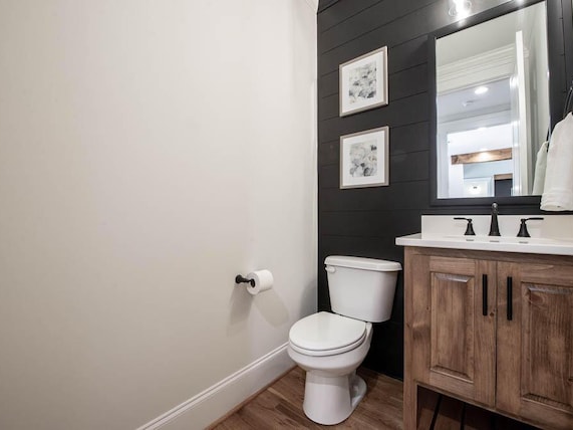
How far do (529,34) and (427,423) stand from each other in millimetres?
1968

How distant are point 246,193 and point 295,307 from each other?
35.0 inches

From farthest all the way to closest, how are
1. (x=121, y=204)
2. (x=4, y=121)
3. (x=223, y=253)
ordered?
1. (x=223, y=253)
2. (x=121, y=204)
3. (x=4, y=121)

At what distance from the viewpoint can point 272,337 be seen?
5.37 feet

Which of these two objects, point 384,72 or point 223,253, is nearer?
point 223,253

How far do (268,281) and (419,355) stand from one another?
0.75 meters

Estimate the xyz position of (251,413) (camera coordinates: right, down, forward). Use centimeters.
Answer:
(-19, 103, 136)

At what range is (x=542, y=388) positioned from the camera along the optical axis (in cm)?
94

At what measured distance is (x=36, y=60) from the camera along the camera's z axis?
2.56 ft

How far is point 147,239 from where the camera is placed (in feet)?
3.45

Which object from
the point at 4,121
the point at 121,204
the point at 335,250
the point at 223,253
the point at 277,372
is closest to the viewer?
the point at 4,121

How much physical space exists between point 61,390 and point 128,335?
23 centimetres

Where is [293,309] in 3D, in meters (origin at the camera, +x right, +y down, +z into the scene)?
(0.04, 0.65, 1.81)

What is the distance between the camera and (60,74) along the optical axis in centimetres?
83

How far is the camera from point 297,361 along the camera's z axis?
1.26 meters

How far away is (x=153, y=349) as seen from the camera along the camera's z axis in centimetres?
107

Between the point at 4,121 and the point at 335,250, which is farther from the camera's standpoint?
the point at 335,250

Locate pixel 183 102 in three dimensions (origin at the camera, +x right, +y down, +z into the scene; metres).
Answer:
(-0.48, -0.51, 1.18)

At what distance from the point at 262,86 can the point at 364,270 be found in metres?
1.25

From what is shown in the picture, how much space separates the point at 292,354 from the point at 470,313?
78 cm

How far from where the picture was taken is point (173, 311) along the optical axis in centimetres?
113

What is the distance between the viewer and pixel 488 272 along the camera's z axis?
1021 mm

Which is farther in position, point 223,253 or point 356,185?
point 356,185
